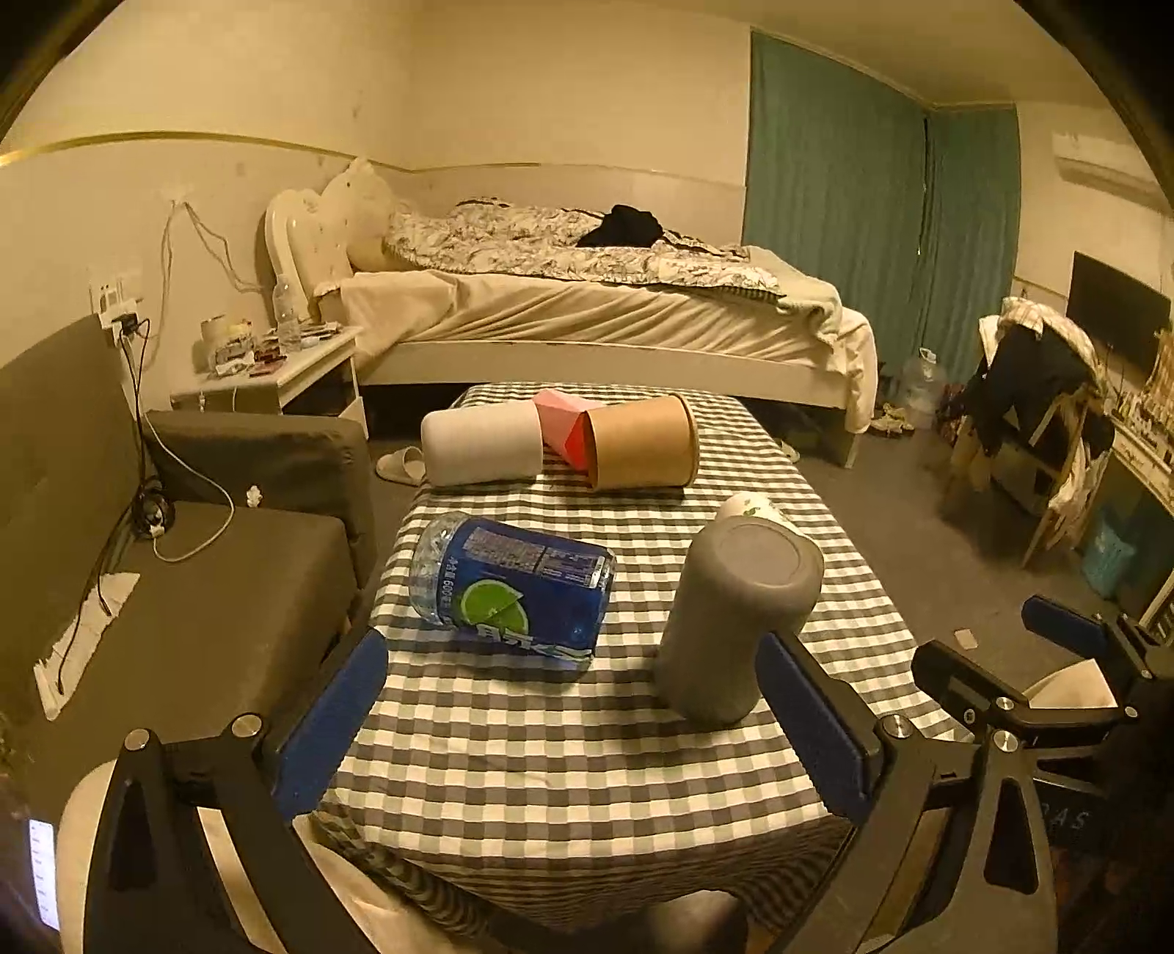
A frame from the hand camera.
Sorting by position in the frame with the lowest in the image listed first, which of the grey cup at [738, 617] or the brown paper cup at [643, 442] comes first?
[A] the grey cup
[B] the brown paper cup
A
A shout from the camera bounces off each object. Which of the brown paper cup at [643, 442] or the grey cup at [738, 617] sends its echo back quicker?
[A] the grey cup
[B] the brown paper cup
A
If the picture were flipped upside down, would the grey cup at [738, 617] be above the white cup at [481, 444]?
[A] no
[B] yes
B
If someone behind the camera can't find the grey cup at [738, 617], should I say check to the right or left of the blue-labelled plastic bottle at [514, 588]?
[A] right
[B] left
A
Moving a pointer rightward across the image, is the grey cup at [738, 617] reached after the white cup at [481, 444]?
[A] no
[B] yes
B
